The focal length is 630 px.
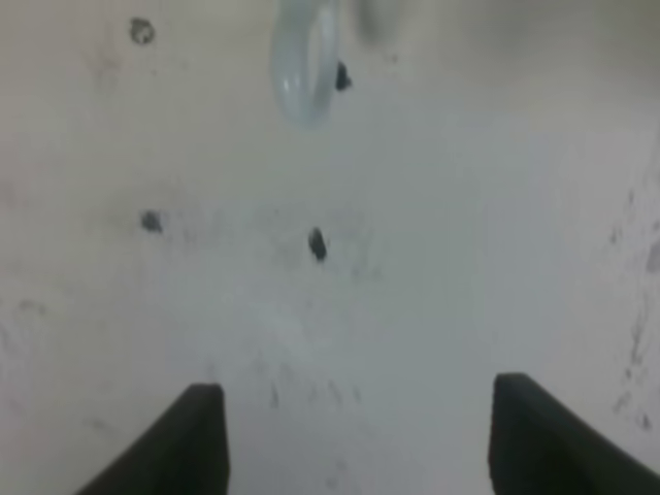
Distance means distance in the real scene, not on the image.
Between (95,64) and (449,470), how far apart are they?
8.54 inches

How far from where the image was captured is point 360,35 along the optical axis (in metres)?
0.222

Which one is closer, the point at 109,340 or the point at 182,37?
the point at 182,37

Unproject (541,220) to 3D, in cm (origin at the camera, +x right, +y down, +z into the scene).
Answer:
(7.6, -1.0, 22.8)

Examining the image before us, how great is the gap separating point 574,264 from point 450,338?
0.054 meters

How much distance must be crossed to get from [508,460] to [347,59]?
0.156 m

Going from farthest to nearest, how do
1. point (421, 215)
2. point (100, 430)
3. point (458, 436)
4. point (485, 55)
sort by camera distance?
1. point (100, 430)
2. point (458, 436)
3. point (421, 215)
4. point (485, 55)

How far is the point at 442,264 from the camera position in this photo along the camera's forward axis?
0.240 metres

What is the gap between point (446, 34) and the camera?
0.709 feet

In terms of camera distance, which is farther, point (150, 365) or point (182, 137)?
point (150, 365)

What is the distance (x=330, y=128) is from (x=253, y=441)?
0.144m

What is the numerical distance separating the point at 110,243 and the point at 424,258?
13.1cm

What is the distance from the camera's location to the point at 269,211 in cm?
24.8

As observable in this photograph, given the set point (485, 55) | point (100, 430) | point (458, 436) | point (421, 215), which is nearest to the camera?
point (485, 55)

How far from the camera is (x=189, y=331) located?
0.890ft

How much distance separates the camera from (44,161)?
26.0cm

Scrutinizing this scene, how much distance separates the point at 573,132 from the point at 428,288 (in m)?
0.076

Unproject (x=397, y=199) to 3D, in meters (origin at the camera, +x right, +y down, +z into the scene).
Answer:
(0.025, -0.019, 0.236)

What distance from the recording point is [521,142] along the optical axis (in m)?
0.222

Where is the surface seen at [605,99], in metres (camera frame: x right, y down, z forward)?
(0.091, -0.050, 0.212)

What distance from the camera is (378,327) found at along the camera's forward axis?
0.831 ft

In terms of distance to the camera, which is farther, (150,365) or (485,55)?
(150,365)

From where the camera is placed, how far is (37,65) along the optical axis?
248 mm
